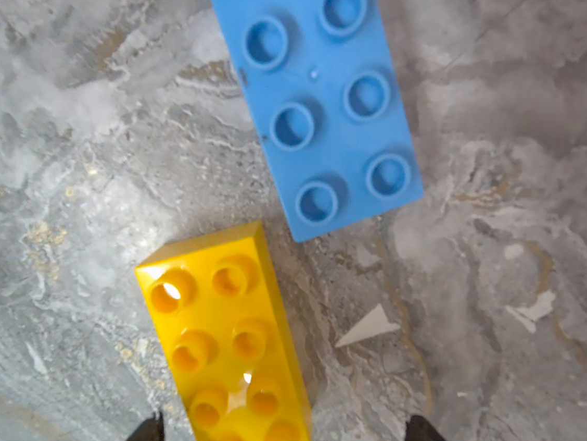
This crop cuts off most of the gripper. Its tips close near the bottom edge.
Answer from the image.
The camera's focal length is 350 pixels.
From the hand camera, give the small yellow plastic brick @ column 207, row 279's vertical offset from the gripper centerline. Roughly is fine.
Up: 4 cm.
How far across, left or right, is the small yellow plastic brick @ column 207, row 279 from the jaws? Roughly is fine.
Left: 2 cm.
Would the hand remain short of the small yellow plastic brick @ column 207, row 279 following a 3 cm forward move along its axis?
No.
